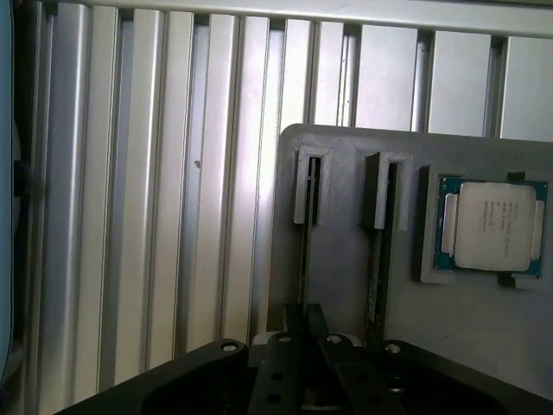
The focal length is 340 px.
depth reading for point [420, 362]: 9.4 centimetres
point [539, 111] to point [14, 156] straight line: 26.5 centimetres
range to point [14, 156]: 15.3 centimetres
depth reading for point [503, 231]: 16.2 centimetres
